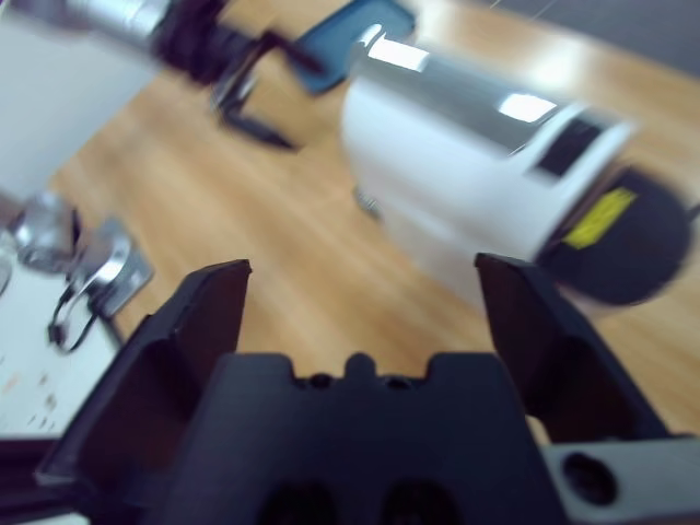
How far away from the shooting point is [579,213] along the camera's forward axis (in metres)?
0.226

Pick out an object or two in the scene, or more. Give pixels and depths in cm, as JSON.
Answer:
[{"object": "machine", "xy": [471, 164], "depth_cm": 21.4}]

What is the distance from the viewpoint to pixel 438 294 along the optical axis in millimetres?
404

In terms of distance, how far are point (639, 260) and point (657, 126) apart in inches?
13.08

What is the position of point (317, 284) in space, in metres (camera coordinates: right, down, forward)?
(-0.058, 0.010, 0.454)

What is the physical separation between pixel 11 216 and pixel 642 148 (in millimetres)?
845

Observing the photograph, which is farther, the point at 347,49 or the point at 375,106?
the point at 347,49

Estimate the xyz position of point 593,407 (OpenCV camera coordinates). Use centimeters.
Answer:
(5.4, 3.0, 7.4)

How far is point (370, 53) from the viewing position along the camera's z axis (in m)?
0.249

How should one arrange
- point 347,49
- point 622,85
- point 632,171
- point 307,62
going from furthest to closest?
1. point 347,49
2. point 622,85
3. point 307,62
4. point 632,171

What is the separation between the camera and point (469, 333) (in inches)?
14.94

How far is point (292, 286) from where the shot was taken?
0.464 metres

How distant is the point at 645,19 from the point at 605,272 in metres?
1.933

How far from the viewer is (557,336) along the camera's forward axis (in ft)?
0.266

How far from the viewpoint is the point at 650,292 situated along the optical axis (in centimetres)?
19.9

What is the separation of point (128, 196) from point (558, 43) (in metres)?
0.789

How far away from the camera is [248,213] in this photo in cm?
53.3

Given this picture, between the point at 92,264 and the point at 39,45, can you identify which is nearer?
the point at 92,264
